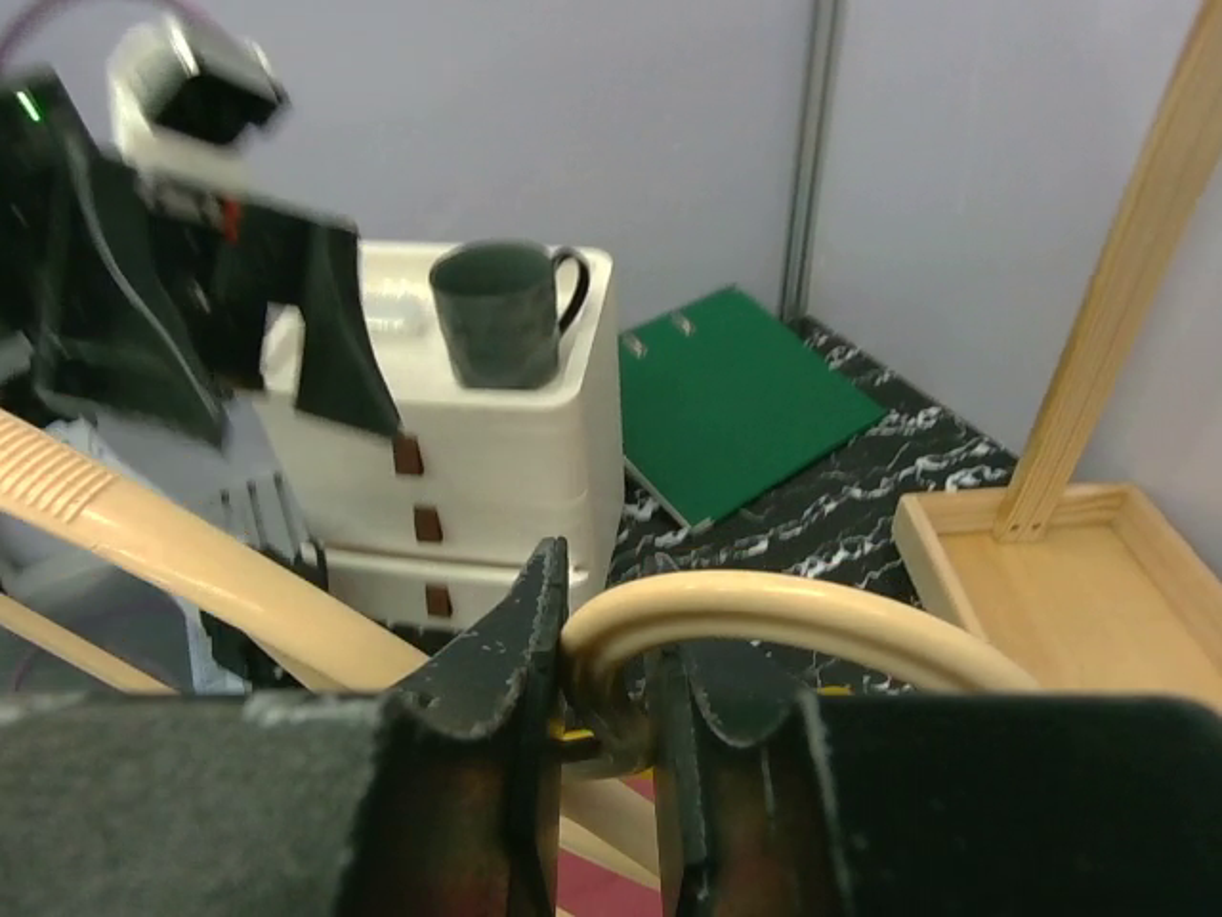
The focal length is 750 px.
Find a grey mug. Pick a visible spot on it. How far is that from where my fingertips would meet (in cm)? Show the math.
Where the fingertips would meet: pixel (609, 564), depth ≈ 14.9 cm
Grey mug: pixel (493, 287), depth ≈ 53.7 cm
Ahead = object depth - fingertip depth = 53.7 - 14.9 = 38.8 cm
Right of the fingertips ≈ -8.8 cm
Down from the fingertips ≈ -14.8 cm
Straight-line distance = √(ahead² + right² + down²) = √(38.8² + (-8.8)² + (-14.8)²) = 42.4 cm
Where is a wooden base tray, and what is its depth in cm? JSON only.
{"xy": [1100, 606], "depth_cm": 67.9}
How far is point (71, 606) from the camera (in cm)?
73.6
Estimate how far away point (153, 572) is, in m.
0.124
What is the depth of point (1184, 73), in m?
0.467
